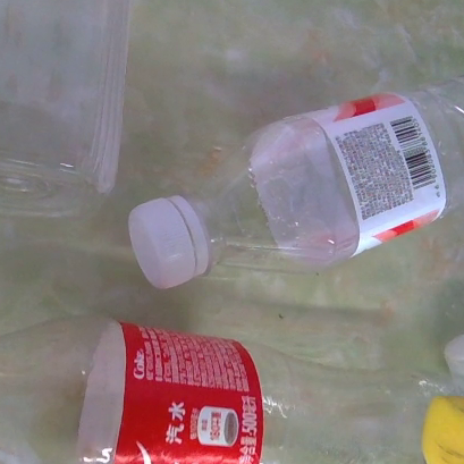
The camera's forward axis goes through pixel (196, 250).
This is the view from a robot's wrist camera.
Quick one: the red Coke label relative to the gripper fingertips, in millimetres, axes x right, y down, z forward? (-2, 20, 32)
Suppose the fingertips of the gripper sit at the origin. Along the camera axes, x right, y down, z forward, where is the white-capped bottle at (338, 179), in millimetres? (50, -55, 65)
